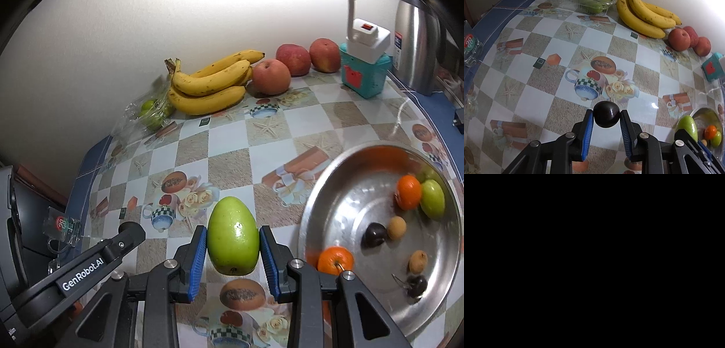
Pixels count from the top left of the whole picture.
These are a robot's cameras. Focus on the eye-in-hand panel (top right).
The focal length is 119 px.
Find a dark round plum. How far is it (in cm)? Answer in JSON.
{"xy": [606, 114], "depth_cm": 11.2}
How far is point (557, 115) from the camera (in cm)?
18.7
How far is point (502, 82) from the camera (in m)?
0.182
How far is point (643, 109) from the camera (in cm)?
22.2
